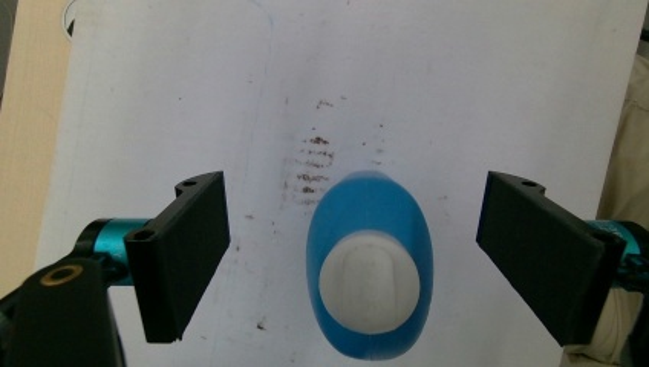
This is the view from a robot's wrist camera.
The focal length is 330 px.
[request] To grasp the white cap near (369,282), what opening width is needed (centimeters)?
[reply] I'd estimate 3.1 centimeters.
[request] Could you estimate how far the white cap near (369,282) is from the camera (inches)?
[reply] That's 4.0 inches.
